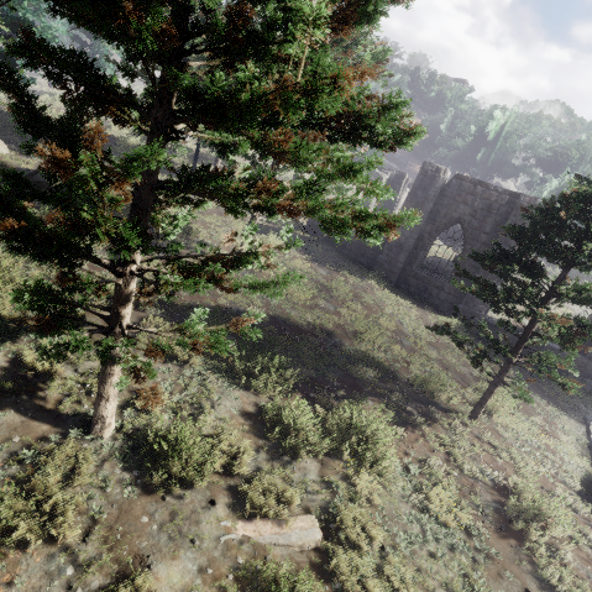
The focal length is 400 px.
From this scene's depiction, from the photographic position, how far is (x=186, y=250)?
16.1m

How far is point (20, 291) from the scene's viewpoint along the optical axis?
14.5 ft

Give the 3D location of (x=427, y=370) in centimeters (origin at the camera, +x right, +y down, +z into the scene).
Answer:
(462, 270, 1442)

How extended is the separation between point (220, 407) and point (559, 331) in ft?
26.8

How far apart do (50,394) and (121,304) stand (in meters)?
2.81

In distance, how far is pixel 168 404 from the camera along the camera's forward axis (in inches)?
315

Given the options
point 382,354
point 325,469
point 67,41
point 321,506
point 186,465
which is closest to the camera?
point 186,465

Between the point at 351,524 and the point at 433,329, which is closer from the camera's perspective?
the point at 351,524

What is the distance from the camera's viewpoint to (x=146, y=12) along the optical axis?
3827mm

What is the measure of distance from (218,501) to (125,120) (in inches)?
252

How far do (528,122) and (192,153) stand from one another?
42.2 metres

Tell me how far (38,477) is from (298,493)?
14.1 ft

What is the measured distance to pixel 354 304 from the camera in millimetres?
16732

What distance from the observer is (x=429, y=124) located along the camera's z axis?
73.1 metres

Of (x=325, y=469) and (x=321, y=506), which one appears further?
(x=325, y=469)

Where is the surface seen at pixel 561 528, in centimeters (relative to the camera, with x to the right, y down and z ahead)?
(586, 519, 898)

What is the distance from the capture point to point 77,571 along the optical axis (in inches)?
192

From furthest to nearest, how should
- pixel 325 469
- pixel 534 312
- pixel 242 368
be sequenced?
1. pixel 534 312
2. pixel 242 368
3. pixel 325 469

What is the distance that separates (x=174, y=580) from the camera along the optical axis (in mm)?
5169

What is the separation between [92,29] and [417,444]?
1075cm

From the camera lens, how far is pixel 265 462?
780 cm

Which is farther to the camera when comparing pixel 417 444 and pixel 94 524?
pixel 417 444

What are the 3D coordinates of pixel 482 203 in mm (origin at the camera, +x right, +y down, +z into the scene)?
(8905, -4388, 20190)
